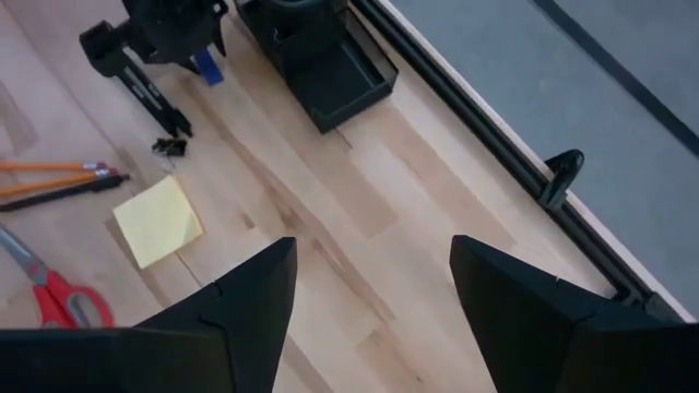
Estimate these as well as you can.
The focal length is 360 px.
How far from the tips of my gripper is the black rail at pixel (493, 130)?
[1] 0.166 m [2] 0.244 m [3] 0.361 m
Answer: 3
